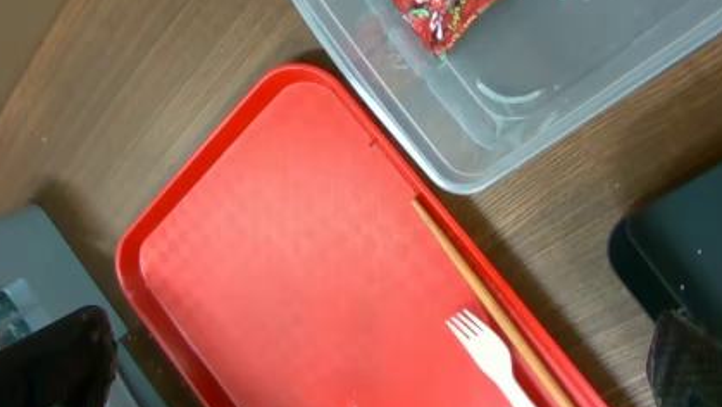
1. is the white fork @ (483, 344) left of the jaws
No.
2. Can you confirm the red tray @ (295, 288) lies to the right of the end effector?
No.
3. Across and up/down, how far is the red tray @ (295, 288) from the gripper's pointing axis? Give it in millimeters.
Left by 69 millimeters / down by 227 millimeters.
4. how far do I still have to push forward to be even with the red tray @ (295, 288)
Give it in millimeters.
About 277 millimeters.
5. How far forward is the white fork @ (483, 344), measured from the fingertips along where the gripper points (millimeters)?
About 214 millimeters.
